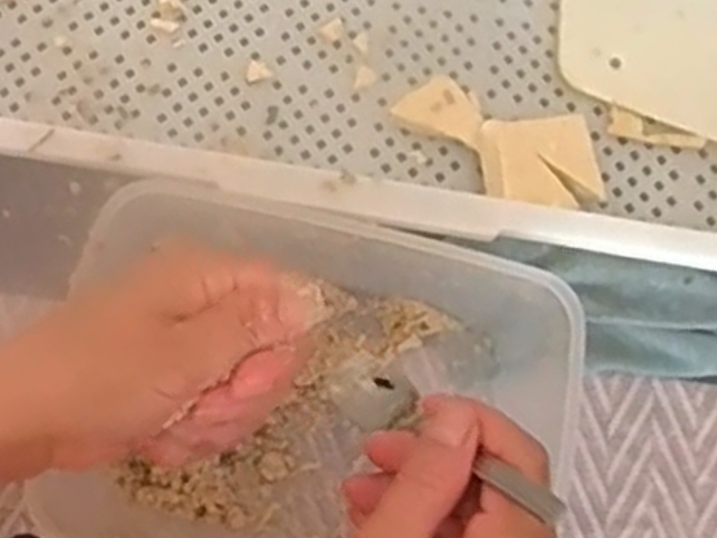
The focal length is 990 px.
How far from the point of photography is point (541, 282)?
0.405 m

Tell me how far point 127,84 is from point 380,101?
127 millimetres

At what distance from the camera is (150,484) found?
17.60 inches

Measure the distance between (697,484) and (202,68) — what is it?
308mm

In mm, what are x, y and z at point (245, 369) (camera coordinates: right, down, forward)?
(-38, 34, 337)

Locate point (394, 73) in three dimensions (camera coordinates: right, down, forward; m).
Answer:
(0.018, -0.099, 0.502)

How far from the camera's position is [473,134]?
48.1 centimetres

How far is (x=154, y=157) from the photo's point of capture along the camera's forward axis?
1.415ft

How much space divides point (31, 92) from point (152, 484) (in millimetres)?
202

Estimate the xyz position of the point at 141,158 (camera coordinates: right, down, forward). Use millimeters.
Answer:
(-96, -49, 433)

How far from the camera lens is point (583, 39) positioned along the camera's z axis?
512 millimetres

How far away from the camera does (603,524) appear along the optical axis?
0.473 m

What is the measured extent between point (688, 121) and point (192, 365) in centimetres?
29.9

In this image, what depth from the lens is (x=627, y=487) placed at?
1.569 ft

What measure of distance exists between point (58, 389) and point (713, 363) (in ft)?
1.015

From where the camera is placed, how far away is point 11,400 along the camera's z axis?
0.323 metres

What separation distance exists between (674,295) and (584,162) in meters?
0.074

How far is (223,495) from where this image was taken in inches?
17.80
